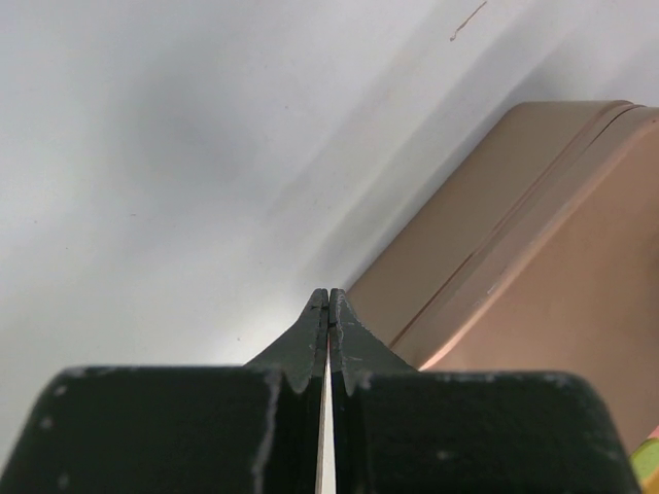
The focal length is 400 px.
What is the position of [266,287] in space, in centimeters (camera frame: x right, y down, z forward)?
(-3.3, 1.8, 19.9)

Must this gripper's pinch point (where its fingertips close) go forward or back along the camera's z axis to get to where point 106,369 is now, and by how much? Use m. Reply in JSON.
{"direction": "back", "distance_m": 0.115}

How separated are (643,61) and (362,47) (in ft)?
0.580

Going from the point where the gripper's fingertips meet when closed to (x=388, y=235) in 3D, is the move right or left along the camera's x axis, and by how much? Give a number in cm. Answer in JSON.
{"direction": "right", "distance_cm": 3.1}

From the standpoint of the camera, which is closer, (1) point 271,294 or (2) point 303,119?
(2) point 303,119

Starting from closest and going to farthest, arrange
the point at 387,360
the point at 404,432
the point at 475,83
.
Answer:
the point at 404,432 → the point at 387,360 → the point at 475,83

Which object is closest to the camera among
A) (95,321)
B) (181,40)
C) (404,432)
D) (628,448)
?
(404,432)

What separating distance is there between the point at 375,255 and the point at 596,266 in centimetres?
10.0

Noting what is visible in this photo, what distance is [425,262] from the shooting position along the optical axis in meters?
0.181

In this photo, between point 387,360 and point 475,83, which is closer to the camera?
point 387,360

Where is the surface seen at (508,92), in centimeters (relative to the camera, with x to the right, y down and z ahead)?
(9.2, -8.3, 20.9)

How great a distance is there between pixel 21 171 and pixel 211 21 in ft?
0.303

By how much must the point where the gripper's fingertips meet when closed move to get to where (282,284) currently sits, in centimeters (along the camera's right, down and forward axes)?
(-2.3, -0.1, 5.2)

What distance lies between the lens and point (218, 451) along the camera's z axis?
30mm

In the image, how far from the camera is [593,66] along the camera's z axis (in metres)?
0.222

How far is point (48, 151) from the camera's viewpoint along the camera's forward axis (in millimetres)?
151

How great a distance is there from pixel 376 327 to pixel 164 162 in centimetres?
11.4

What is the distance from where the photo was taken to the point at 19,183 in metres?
0.151

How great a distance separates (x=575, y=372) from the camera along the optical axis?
0.192 m

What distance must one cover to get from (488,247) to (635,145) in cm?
6.9

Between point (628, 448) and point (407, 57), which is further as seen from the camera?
point (628, 448)

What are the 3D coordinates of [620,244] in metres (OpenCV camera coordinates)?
(0.124, -0.003, 0.171)

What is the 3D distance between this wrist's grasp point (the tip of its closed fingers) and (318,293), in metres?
0.013

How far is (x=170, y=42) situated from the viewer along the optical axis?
153mm

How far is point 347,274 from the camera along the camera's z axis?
0.212m

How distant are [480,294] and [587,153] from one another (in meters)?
0.069

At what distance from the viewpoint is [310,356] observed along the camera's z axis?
0.278ft
